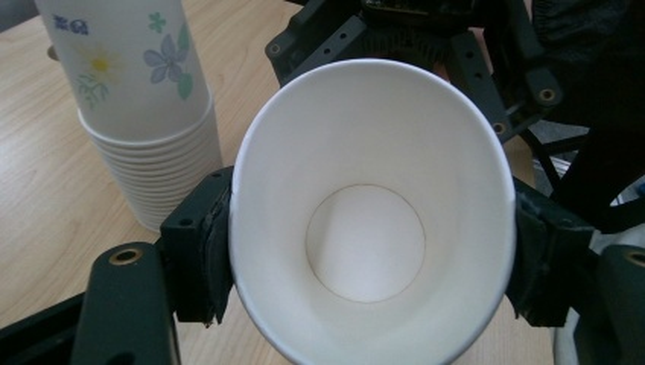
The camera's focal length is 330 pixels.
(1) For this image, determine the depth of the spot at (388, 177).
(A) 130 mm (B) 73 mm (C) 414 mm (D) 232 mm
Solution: A
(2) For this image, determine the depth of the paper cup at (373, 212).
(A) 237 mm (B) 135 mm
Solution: B
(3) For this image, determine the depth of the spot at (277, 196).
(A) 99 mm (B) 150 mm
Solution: A
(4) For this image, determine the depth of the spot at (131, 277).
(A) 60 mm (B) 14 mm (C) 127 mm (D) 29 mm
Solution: A
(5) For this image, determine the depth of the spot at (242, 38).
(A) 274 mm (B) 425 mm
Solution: B
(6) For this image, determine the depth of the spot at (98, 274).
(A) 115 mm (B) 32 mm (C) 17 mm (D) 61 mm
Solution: D
